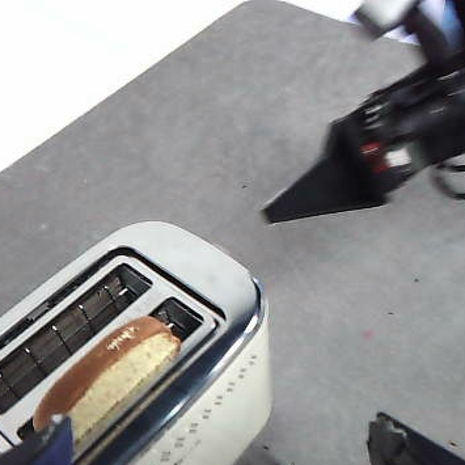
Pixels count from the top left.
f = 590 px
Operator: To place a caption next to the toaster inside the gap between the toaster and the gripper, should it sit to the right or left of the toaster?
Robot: right
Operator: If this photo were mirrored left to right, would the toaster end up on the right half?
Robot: yes
